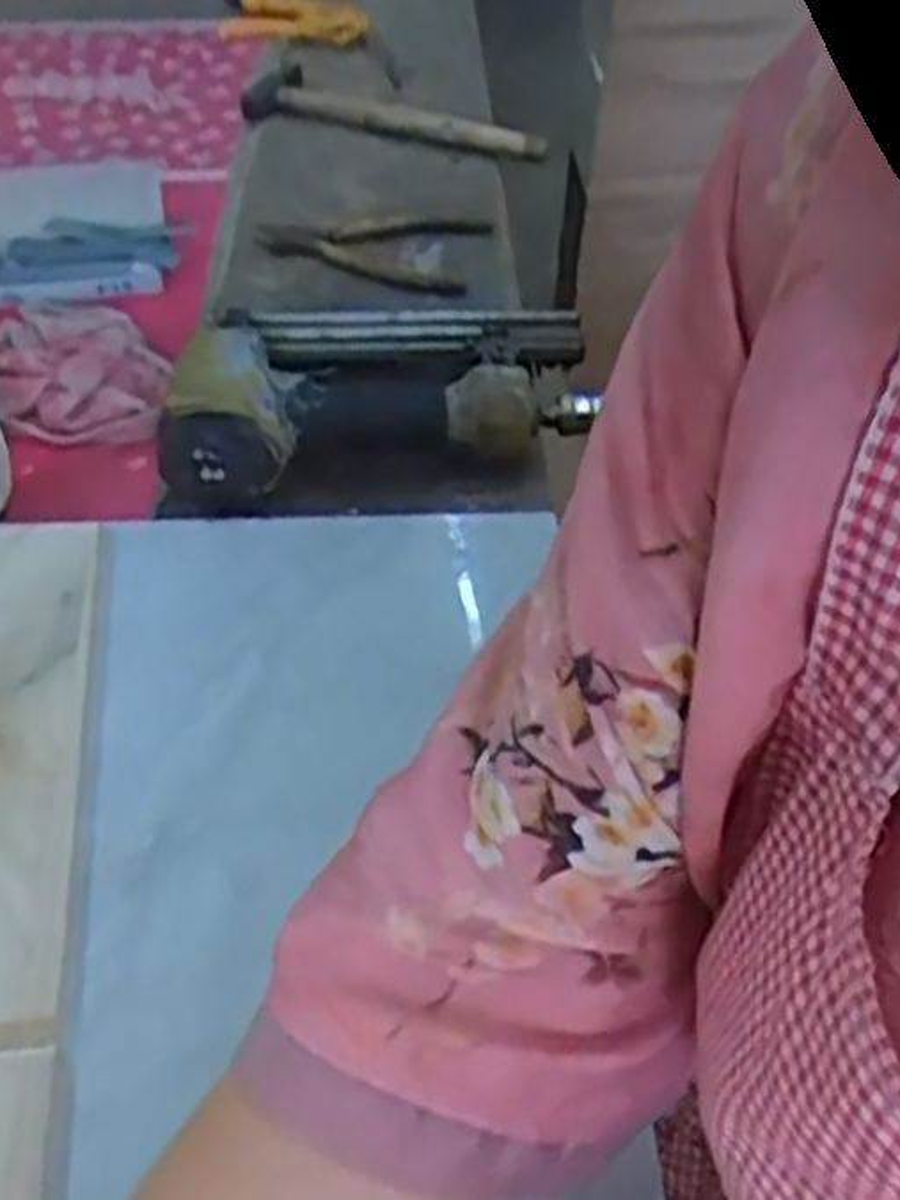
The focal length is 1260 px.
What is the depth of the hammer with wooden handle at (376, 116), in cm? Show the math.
Edges: (242, 94), (545, 139)
Physical span: about 23.6 cm
Span in pixels = sqrt((545 - 242)^2 + (139 - 94)^2) = 306 px
Depth = focal length * physical span / span in pixels = 1260 * 23.6 / 306 = 97.2 cm
